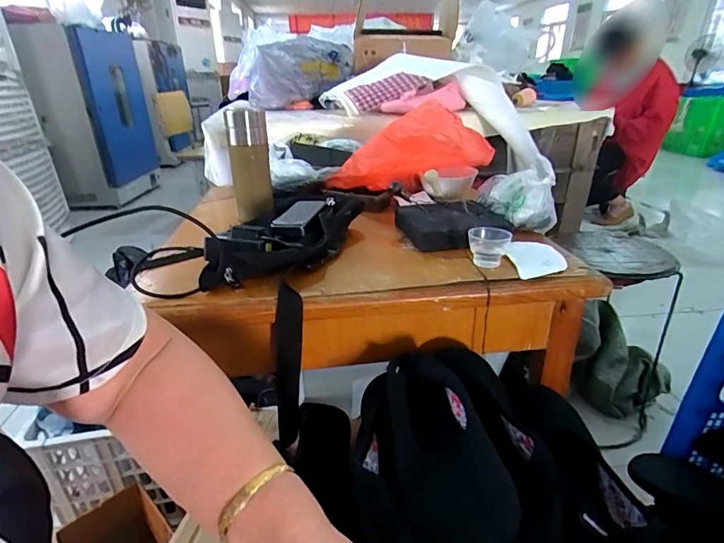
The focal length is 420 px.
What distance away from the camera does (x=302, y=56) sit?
118.1 cm

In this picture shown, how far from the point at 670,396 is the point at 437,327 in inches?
35.52

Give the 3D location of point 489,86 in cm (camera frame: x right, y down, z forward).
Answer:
(32.1, -46.5, 106.0)

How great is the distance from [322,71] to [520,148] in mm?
610

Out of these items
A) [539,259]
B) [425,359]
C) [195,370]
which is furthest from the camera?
[539,259]

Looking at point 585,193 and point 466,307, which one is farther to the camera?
point 585,193

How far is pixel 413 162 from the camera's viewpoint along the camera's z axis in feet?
2.614

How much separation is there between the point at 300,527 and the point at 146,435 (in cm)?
13.0

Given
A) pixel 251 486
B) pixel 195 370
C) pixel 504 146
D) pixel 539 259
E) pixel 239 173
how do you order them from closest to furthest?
1. pixel 251 486
2. pixel 195 370
3. pixel 539 259
4. pixel 239 173
5. pixel 504 146

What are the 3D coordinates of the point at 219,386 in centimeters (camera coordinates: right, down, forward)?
(-11.0, 8.8, 32.5)

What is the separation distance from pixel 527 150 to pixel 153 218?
207.0 centimetres

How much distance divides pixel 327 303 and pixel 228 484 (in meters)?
0.259

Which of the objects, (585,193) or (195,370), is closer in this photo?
(195,370)

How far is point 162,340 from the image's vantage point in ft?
1.101

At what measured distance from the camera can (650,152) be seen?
6.931 ft

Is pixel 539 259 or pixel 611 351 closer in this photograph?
pixel 539 259

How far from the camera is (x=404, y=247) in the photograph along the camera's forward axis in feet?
2.110

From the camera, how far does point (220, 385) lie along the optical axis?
326mm

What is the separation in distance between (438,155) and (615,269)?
47.1cm

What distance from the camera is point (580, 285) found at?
0.541 m

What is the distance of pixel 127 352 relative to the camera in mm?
293

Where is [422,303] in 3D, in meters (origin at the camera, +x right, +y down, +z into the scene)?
(0.074, 0.039, 0.517)

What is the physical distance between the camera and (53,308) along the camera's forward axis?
0.235 meters
